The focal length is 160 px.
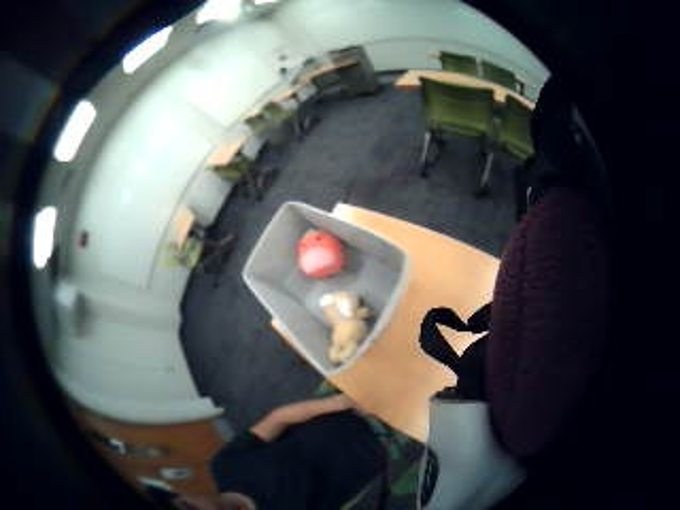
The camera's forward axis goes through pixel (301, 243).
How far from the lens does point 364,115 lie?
6.183ft

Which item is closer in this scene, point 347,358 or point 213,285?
point 347,358

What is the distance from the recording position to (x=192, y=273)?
2.740 m

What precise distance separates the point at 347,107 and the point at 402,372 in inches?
128.75

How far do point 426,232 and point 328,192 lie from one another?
140.7cm

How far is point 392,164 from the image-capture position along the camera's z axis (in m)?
1.374

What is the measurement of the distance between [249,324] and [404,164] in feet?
7.374

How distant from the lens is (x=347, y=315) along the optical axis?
1.017 feet

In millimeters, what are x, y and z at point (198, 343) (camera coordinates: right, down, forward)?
(-1595, 1533, 2015)

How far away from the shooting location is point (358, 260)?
42.1cm

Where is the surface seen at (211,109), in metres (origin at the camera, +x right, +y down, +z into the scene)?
(-1.577, -2.344, 2.087)

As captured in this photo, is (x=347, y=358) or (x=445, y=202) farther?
(x=445, y=202)

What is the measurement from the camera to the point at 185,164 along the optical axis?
2.187 m

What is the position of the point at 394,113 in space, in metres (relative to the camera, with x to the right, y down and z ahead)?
(1.211, -1.728, 1.615)

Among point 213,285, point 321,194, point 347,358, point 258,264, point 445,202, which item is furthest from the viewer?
point 213,285

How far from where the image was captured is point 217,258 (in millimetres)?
2299

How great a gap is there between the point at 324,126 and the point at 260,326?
2.911m

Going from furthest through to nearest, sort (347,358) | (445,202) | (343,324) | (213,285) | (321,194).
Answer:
(213,285)
(321,194)
(445,202)
(343,324)
(347,358)

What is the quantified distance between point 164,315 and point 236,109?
413.2cm

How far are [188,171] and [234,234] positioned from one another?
1.411 metres

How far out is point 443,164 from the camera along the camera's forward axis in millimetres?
1079

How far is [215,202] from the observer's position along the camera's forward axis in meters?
2.741

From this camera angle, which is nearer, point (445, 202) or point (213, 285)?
point (445, 202)
